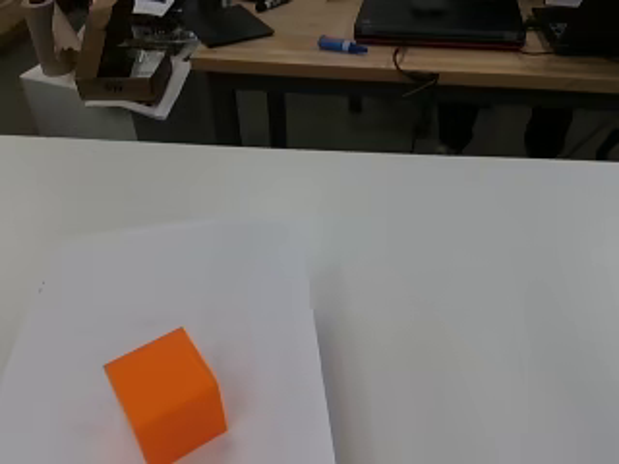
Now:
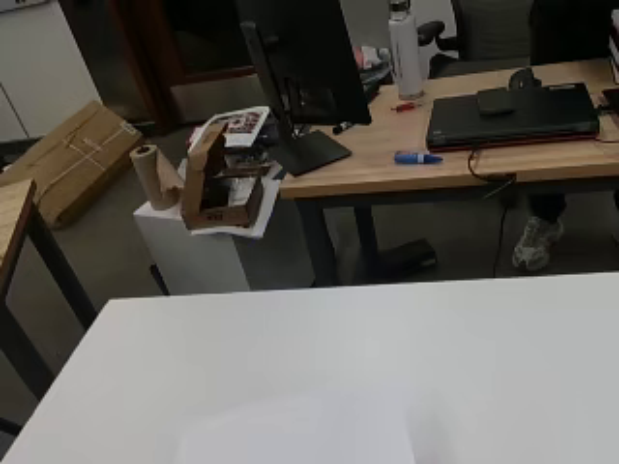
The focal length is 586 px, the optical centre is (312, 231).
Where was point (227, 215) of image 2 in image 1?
[128, 87]
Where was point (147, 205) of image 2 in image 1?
[38, 69]
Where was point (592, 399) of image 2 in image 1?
[492, 265]
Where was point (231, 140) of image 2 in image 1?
[140, 6]
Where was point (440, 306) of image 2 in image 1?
[351, 173]
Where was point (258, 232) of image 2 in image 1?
[162, 113]
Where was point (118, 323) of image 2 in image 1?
out of view
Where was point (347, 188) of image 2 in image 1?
[264, 67]
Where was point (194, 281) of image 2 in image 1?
hidden
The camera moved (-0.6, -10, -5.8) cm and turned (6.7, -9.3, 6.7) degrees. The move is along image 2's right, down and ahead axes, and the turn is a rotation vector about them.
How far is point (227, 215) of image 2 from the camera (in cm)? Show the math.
In image 1: (128, 87)
Lens distortion: small
Without the rotation = (128, 87) rotated by (-6.7, 9.3, -6.7) degrees = (220, 178)
Disparity in y = 178 − 215 = -37 px
Pixels from centre = 178 − 231 = -53 px
Depth = (focal length × move down − pixels from centre × move ahead) ÷ disparity = (586 × (-10) − (-53) × (-5.8)) ÷ (-37) = (-5860 − 307.4) ÷ (-37) = -6167.4 ÷ (-37) = 166.7 cm
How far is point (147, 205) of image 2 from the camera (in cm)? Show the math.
In image 1: (38, 69)
Lens distortion: small
Without the rotation = (38, 69) rotated by (-6.7, 9.3, -6.7) degrees = (139, 173)
Disparity in y = 173 − 205 = -32 px
Pixels from centre = 173 − 231 = -58 px
Depth = (focal length × move down − pixels from centre × move ahead) ÷ disparity = (586 × (-10) − (-58) × (-5.8)) ÷ (-32) = (-5860 − 336.4) ÷ (-32) = -6196.4 ÷ (-32) = 193.6 cm
